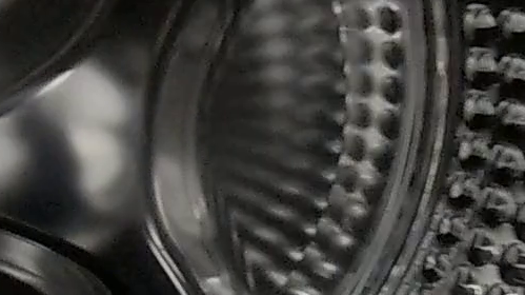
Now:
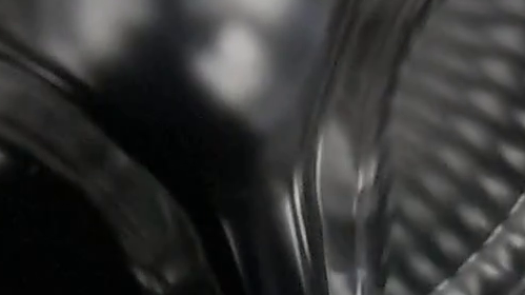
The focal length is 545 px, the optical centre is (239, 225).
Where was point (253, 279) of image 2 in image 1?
out of view
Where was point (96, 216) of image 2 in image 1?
[32, 290]
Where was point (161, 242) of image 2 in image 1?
out of view
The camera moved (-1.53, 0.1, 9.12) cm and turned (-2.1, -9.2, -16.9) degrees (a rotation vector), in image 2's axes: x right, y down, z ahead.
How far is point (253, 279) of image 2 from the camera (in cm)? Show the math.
Match in image 1: out of view, so can't triangulate
Depth by eye ≈ 20.8 cm
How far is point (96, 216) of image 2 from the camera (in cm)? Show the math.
Match in image 1: (32, 290)
Lens distortion: too large to triangulate
Depth by eye ≈ 19.1 cm
